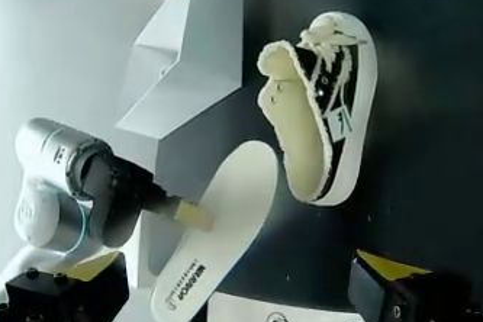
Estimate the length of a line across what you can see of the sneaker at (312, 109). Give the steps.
True size ≈ 13.3 cm
Edges: (261, 109), (370, 109)
Size in the image = 370 - 261 = 109 px
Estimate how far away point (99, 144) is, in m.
0.407
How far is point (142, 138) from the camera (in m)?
1.727
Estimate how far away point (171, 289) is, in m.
0.321
